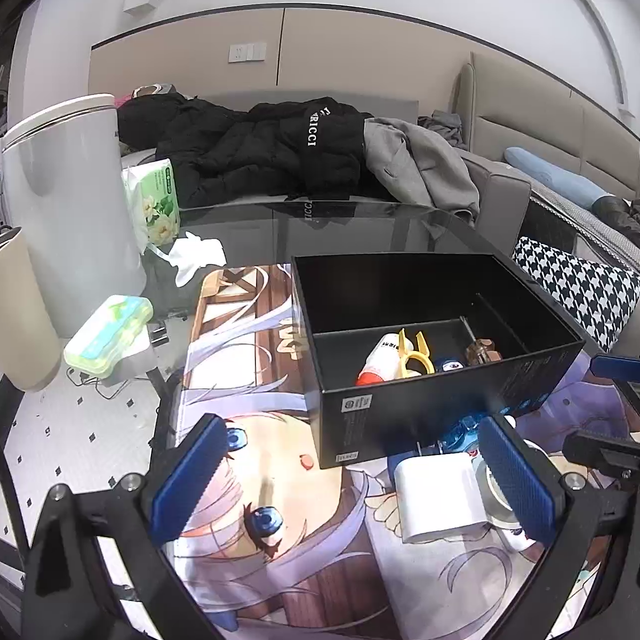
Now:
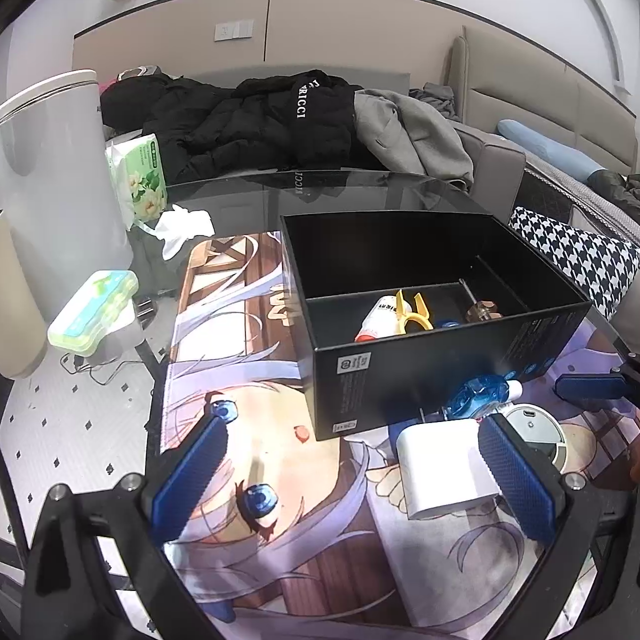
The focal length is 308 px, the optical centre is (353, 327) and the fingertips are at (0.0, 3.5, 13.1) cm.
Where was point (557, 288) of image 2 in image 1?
[554, 328]
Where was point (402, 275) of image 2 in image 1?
[406, 311]
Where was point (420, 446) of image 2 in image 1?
[416, 477]
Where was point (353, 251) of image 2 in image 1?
[359, 290]
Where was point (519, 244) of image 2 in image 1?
[520, 286]
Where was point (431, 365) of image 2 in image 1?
[428, 404]
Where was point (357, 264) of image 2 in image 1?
[363, 302]
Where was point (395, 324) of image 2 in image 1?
[397, 361]
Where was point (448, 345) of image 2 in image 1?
[444, 387]
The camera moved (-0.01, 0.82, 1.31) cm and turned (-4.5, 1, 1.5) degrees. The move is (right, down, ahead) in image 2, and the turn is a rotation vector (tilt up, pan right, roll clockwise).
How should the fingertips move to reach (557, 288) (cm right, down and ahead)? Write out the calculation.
Match in image 1: (554, 328)
Lens distortion: too large to triangulate
Depth by eye ≈ 17.8 cm
Right of the camera ≈ 14.2 cm
Down from the camera ≈ -2.7 cm
Offset = (right, down, depth) - fingertips = (14.2, -2.7, 17.8) - (0.0, 3.5, 13.1) = (14.2, -6.2, 4.7) cm
Between the fingers? no
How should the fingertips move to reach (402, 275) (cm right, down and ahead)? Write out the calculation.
Match in image 1: (406, 311)
Lens distortion: too large to triangulate
Depth by eye ≈ 24.7 cm
Right of the camera = (x - centre x) · depth / focal length = (402 - 353) · 24.7 / 308 = 3.9 cm
Down from the camera = (y - centre y) · depth / focal length = (275 - 327) · 24.7 / 308 = -4.2 cm
Offset = (right, down, depth) - fingertips = (3.9, -4.2, 24.7) - (0.0, 3.5, 13.1) = (3.9, -7.7, 11.6) cm
Between the fingers? no
